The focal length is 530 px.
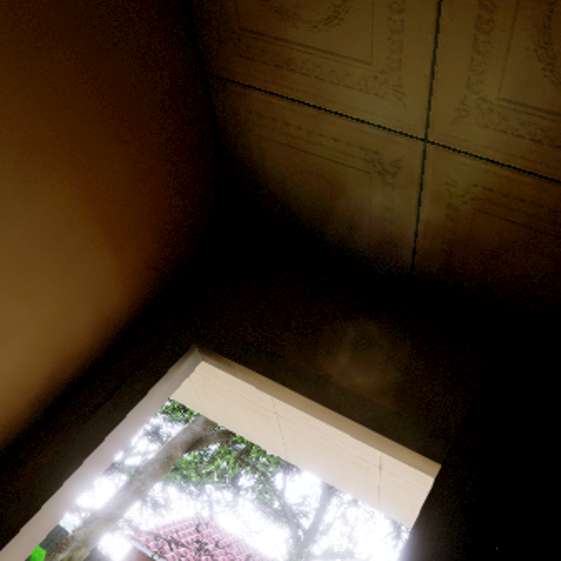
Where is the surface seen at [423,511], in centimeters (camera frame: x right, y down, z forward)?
(29, 46, 100)

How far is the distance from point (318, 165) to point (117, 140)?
0.77 m

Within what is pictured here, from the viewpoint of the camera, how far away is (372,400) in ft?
7.15

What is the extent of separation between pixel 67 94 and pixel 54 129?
119 millimetres

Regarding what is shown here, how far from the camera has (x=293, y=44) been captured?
1.95 meters

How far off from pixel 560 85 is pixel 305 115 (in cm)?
98

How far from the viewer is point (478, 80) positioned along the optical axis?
160cm

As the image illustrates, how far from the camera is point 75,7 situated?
180 centimetres

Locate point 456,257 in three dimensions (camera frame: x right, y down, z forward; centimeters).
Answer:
(75, -10, 214)

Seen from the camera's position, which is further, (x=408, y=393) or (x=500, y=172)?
(x=408, y=393)

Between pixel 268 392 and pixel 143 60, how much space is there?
140 cm

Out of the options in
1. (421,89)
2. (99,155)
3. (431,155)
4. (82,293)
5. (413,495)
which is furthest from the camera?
(413,495)

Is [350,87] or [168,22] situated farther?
[168,22]

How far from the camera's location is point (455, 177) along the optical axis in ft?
6.19

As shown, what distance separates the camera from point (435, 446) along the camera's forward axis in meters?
2.00

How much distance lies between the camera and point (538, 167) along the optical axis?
5.43 ft

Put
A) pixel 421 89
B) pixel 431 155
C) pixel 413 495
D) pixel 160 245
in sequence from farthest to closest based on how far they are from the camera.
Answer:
pixel 413 495 > pixel 160 245 > pixel 431 155 > pixel 421 89

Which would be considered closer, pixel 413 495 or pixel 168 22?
pixel 168 22

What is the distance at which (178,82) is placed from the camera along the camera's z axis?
7.33 feet

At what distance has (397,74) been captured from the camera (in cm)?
177

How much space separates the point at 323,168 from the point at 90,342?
47.2 inches

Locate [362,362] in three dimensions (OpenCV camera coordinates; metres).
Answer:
(0.38, 0.37, 2.33)

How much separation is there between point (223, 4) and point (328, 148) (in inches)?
24.6
